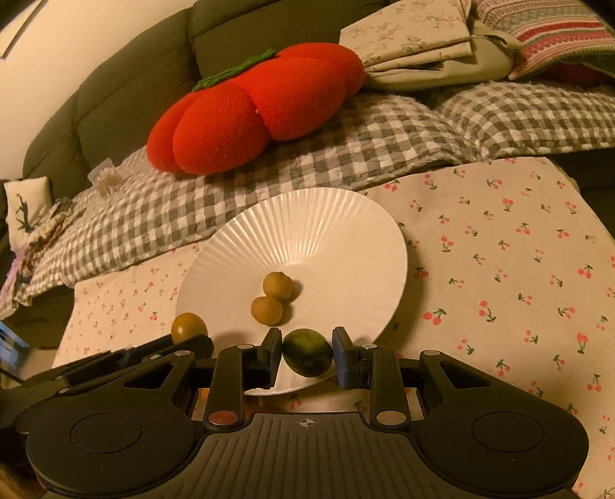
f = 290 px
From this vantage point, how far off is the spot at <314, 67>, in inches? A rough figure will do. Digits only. 11
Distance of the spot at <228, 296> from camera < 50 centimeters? yes
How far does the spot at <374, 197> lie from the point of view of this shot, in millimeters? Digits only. 300
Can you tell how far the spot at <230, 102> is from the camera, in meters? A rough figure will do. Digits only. 0.30
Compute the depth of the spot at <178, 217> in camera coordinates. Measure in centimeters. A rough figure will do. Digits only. 37
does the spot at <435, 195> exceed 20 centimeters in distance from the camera yes
